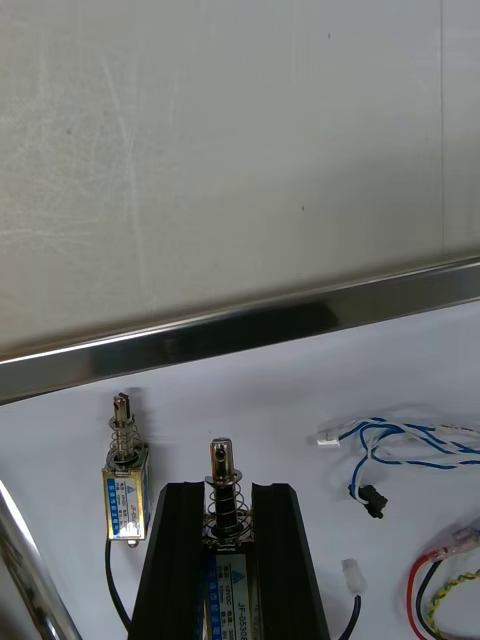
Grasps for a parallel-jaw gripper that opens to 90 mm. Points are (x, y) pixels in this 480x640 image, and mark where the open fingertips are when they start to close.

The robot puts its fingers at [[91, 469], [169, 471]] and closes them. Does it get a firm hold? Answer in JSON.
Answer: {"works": true}

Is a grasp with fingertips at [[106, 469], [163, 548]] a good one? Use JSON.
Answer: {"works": false, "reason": "finger_hits_object"}

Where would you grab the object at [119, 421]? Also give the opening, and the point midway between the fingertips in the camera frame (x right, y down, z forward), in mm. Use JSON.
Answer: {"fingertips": [[77, 456], [181, 454]], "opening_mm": 37, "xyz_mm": [-36, 52, 140]}

